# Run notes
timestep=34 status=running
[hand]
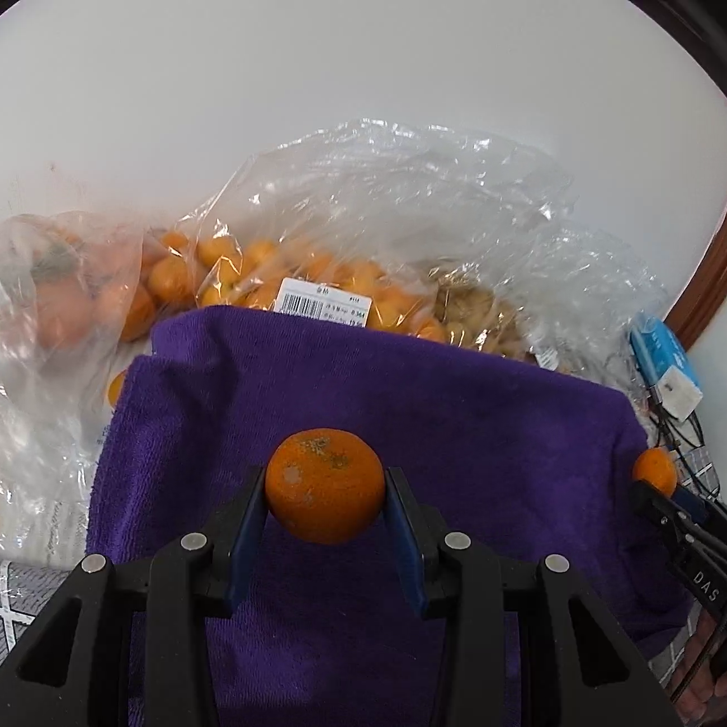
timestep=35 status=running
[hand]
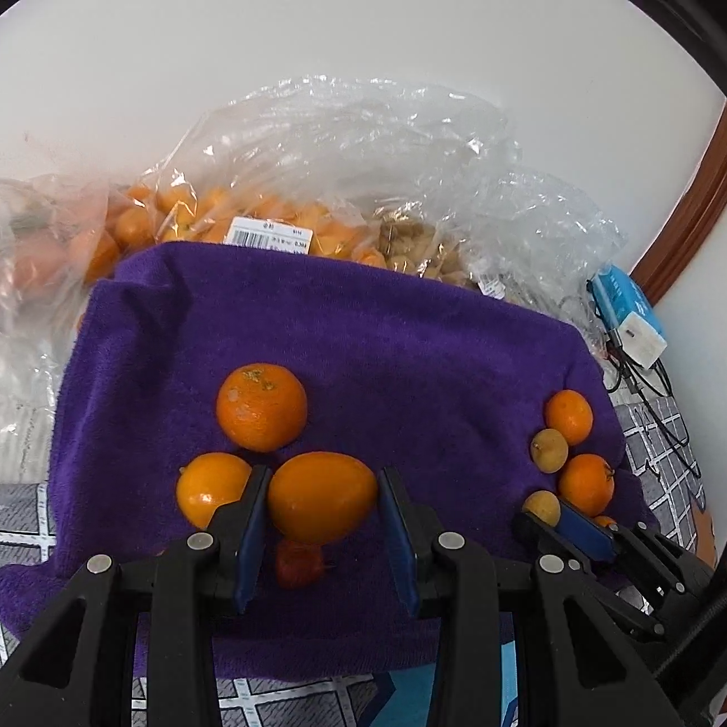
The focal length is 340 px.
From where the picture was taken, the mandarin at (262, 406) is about 141 millimetres away.
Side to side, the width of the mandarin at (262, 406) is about 40 millimetres.
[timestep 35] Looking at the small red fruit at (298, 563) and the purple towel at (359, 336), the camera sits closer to the small red fruit.
